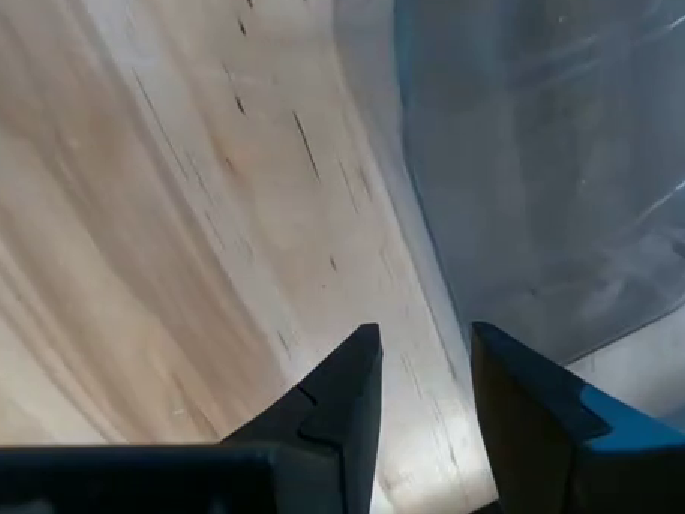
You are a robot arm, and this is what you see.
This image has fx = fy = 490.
> Depth reading at the spot at pixel (227,33)?
(1) 25.9cm (2) 6.2cm (3) 12.7cm
(3) 12.7cm
> Estimate the extra distance from the camera to the spot at pixel (504,158) compared with the spot at pixel (537,372).
(1) 5.3cm (2) 8.4cm (3) 13.1cm
(2) 8.4cm
> Is it the case that the spot at pixel (619,225) is closer to the camera than the spot at pixel (427,174)?
(1) No (2) Yes
(1) No
> Tell me how far into the scene the spot at pixel (655,385) sits, measured from the camera.
(1) 11.7cm (2) 24.0cm
(2) 24.0cm
> How much farther than the spot at pixel (299,417) is the grey basket at pixel (573,168) from the camera?
(1) 25.7cm (2) 40.3cm (3) 16.4cm (4) 10.4cm
(4) 10.4cm
> Please give distance of the spot at pixel (619,225) from the grey basket at pixel (573,168).
(1) 6.1cm (2) 3.8cm (3) 9.8cm (4) 15.8cm
(2) 3.8cm
> Estimate, in the real 3D scene, the distance from the spot at pixel (227,33) to the spot at pixel (655,385).
(1) 25.7cm (2) 17.3cm (3) 7.9cm (4) 11.7cm
(1) 25.7cm
